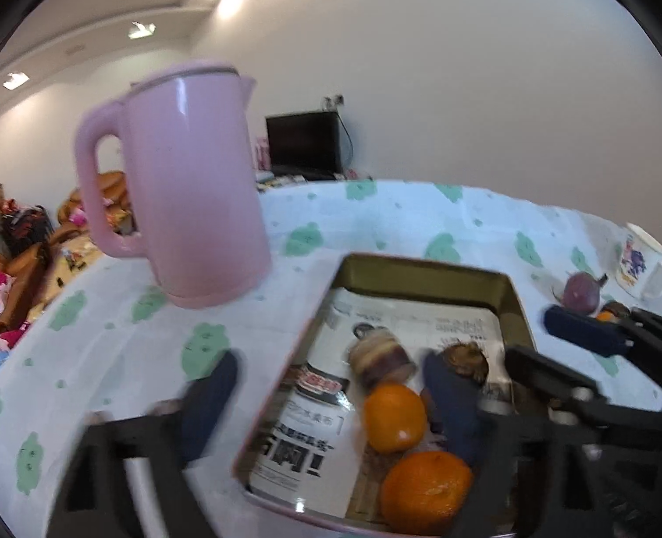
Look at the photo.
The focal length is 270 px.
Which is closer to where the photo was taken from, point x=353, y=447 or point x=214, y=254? point x=353, y=447
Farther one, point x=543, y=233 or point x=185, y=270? point x=543, y=233
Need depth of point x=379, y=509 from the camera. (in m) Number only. 0.094
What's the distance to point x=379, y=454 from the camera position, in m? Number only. 0.124
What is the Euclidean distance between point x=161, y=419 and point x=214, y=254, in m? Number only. 0.188
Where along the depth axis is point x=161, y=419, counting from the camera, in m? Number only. 0.058
